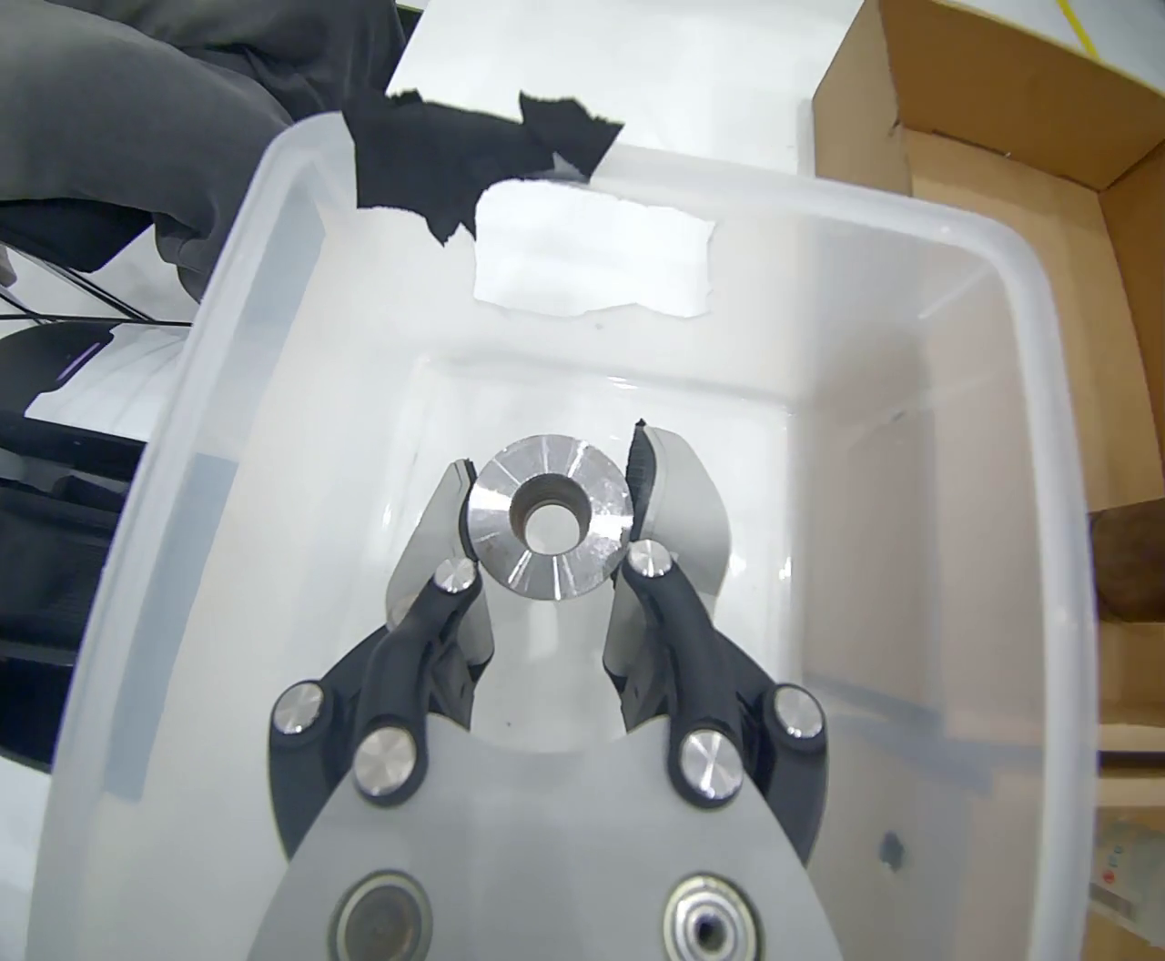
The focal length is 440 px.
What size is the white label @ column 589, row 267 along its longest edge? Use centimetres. 7.0 centimetres
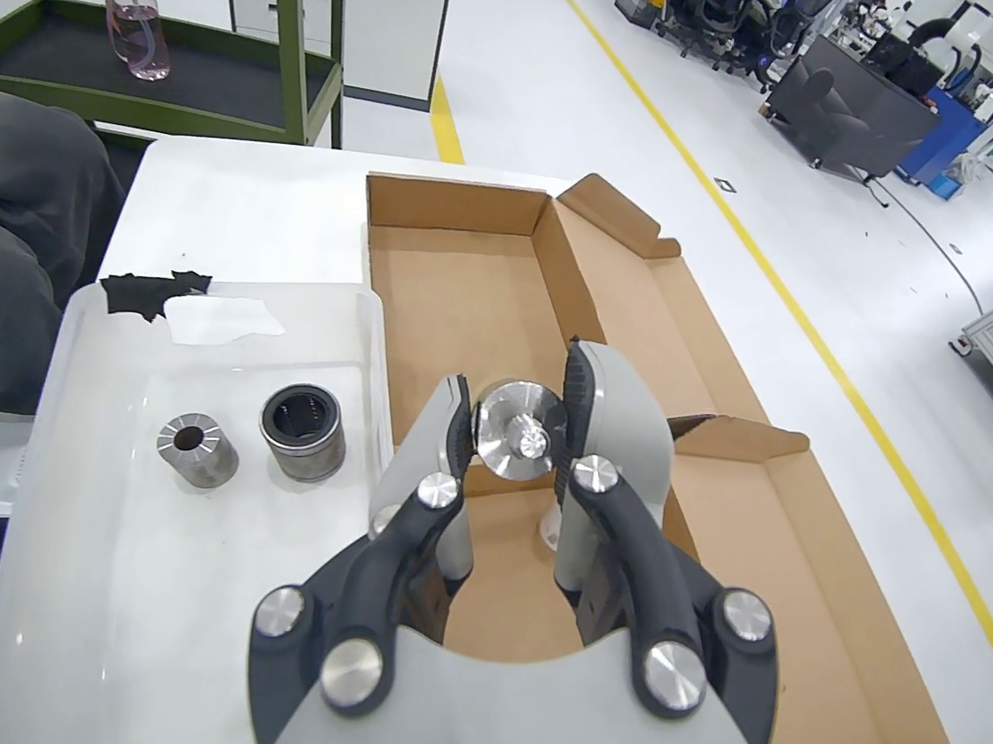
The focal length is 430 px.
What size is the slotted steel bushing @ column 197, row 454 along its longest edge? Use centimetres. 5.9 centimetres
